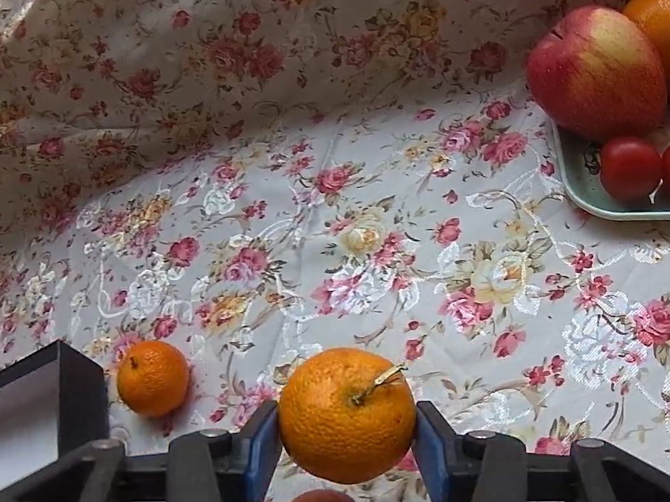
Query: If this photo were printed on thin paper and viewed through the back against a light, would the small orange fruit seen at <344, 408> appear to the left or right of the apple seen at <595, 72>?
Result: right
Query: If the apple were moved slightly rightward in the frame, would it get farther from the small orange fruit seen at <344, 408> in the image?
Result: yes
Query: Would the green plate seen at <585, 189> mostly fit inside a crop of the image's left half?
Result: no
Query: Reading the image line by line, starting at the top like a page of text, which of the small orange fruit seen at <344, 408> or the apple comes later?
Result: the small orange fruit
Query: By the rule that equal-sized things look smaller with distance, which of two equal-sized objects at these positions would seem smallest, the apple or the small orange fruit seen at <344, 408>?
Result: the apple
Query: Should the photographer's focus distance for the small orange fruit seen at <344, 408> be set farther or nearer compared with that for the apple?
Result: nearer
